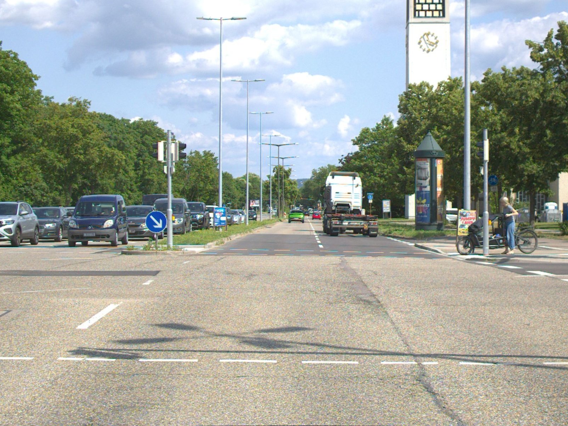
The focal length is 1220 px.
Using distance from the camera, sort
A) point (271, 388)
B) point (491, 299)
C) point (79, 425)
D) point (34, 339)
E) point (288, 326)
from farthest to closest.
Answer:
point (491, 299) > point (288, 326) > point (34, 339) > point (271, 388) > point (79, 425)

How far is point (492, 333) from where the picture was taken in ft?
42.2

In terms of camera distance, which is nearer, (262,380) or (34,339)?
(262,380)

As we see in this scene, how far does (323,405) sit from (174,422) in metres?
1.23

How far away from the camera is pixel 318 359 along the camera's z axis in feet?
35.7

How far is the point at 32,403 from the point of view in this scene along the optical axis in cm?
852

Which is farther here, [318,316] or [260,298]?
[260,298]

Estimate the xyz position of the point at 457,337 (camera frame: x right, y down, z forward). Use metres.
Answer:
(1.80, 1.29, 12.62)

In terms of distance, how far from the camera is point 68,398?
28.7ft

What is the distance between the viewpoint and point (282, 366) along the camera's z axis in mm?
10480

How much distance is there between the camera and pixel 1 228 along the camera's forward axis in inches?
1612

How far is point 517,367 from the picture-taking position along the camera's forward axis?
1055 centimetres

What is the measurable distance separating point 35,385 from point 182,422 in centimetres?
181

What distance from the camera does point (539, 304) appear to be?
629 inches

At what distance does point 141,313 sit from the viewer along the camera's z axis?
1443 cm

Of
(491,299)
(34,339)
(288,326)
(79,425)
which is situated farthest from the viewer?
(491,299)

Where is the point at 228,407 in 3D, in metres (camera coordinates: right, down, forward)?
(-0.39, 1.36, 8.56)

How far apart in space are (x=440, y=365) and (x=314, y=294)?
697cm

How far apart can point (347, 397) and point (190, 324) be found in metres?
4.65

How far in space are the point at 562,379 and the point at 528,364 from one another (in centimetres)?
91

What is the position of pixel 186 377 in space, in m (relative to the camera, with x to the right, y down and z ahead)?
(-0.78, 1.30, 9.68)

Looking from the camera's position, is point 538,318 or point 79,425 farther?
point 538,318

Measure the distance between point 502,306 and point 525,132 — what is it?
40617 mm
